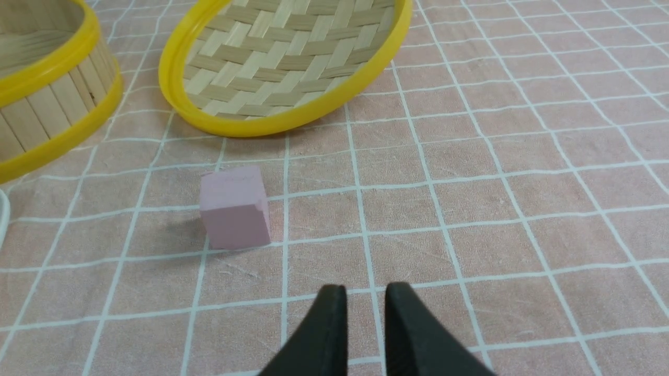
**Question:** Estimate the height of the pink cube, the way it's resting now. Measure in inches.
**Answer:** It's 1.4 in tall.

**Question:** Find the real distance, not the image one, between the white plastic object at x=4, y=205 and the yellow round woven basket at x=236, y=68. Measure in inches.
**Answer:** Roughly 8.4 in in a straight line.

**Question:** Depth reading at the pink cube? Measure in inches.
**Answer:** Depth: 10.2 in.

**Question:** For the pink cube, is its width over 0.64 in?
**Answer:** Yep

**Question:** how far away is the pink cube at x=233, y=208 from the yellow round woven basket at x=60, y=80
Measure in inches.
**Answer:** Somewhere around 7.6 in.

